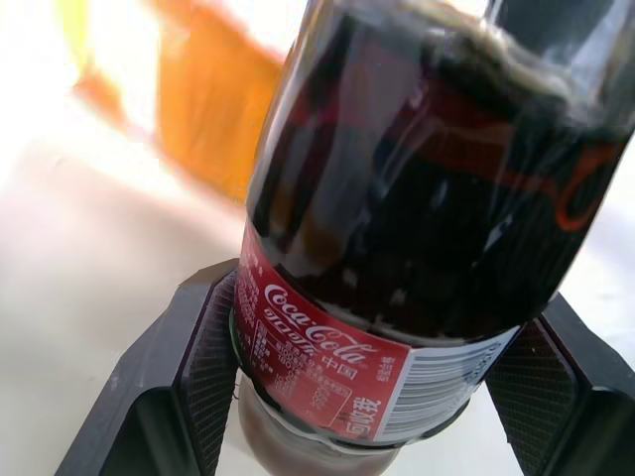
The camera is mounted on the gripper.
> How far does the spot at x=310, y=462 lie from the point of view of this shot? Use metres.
0.074 metres
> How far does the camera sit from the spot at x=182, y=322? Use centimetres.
6.7 centimetres
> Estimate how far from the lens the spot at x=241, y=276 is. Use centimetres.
6.8 centimetres
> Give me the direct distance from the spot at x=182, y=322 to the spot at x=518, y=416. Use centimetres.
6.3 centimetres
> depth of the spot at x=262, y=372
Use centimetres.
6.7 centimetres
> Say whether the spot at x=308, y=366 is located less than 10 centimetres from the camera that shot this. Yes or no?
yes
